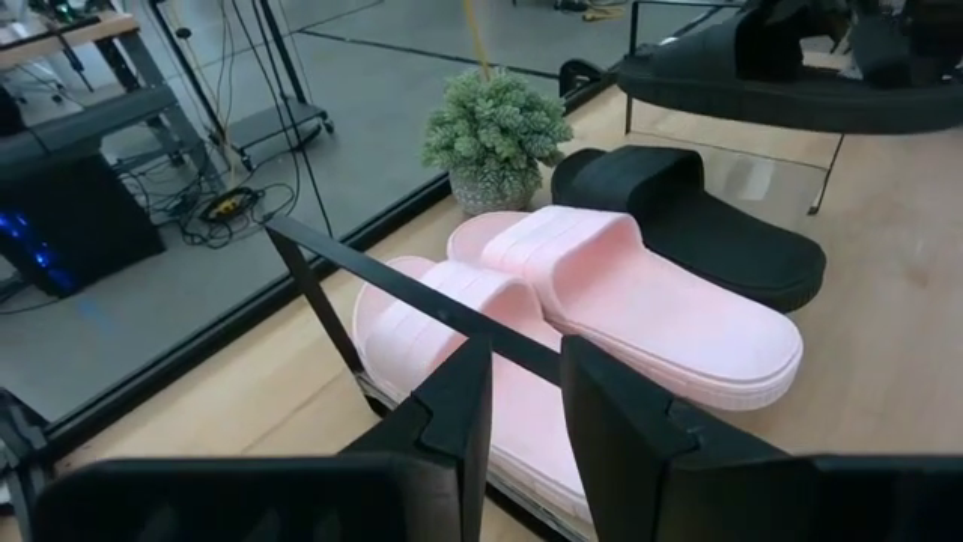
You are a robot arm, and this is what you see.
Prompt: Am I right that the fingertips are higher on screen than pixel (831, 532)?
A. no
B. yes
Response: B. yes

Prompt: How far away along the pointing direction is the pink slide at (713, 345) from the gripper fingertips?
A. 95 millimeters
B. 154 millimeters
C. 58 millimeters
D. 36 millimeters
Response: B. 154 millimeters

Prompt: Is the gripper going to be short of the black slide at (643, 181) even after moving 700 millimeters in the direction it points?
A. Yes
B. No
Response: B. No

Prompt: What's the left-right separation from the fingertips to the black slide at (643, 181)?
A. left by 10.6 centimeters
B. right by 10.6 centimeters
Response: B. right by 10.6 centimeters

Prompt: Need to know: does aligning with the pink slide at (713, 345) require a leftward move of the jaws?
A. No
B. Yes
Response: A. No

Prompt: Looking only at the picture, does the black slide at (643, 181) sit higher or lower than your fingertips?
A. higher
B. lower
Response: A. higher

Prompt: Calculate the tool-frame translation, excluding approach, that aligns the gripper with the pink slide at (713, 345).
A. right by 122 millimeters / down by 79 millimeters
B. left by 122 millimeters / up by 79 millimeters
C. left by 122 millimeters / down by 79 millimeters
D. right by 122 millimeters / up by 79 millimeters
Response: A. right by 122 millimeters / down by 79 millimeters

